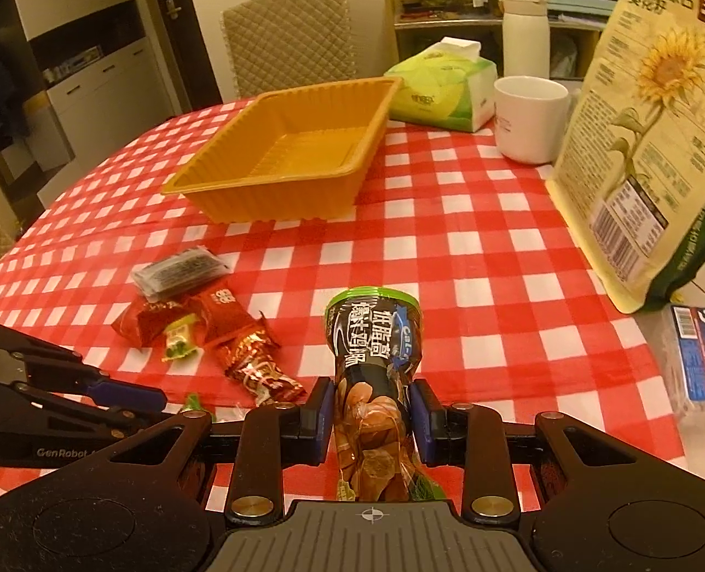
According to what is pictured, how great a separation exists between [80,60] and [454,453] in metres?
3.291

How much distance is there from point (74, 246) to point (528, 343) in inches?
22.03

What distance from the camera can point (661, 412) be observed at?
185 mm

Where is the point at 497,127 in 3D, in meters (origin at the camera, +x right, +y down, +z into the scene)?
(0.159, -0.177, 0.409)

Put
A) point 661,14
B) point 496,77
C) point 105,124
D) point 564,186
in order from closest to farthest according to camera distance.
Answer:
point 661,14, point 564,186, point 496,77, point 105,124

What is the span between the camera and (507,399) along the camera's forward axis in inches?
9.00

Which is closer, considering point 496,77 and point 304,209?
point 304,209

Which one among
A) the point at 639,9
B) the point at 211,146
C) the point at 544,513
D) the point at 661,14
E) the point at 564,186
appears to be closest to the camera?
the point at 544,513

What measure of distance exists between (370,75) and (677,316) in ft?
4.810

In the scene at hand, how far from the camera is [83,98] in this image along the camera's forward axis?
6.625 ft

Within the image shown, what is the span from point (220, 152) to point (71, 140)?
7.626 feet

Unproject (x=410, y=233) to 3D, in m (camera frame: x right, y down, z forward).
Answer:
(0.051, -0.046, 0.358)

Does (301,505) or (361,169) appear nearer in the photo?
(301,505)

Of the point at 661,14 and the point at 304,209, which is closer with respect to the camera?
the point at 661,14

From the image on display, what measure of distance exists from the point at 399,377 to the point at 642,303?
21.7cm

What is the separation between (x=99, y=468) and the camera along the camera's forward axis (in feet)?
0.197

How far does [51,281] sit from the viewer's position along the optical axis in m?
0.435

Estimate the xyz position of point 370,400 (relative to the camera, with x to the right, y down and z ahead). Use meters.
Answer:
(0.006, 0.036, 0.126)

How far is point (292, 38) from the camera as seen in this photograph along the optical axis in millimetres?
1157

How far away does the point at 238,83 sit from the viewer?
4.108ft

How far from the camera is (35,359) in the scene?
0.190 m

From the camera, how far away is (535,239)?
32.7cm

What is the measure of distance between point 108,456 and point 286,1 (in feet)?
4.602
